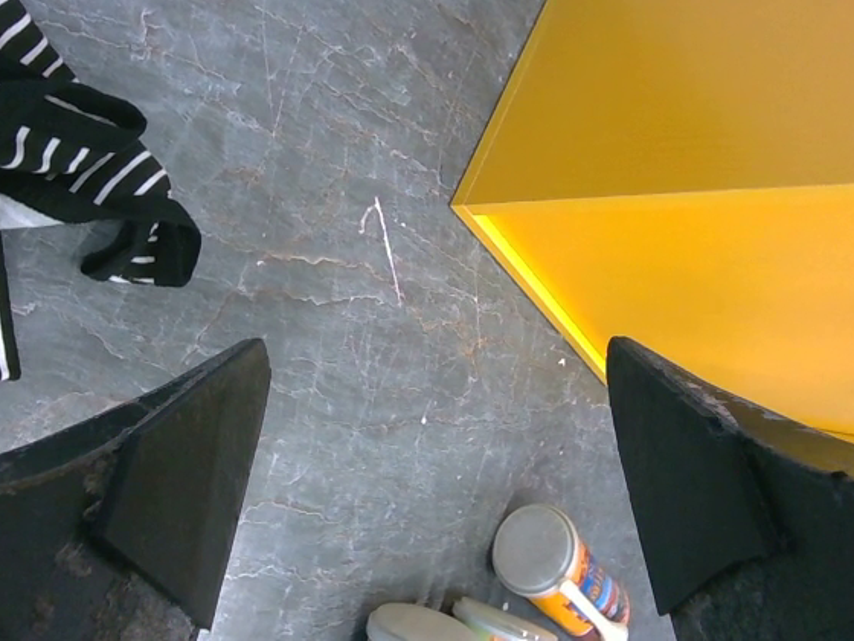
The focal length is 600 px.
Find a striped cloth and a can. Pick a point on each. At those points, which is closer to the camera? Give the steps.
Striped cloth: pixel (46, 151), depth ~ 20.0 cm
Can: pixel (542, 556), depth ~ 42.4 cm
Comparison: 20.0 < 42.4
Closer: striped cloth
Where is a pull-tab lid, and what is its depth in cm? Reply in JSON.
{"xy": [481, 618], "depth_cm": 38.3}
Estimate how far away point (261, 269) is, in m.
0.299
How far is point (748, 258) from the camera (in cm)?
33.5
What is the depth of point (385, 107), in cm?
35.9
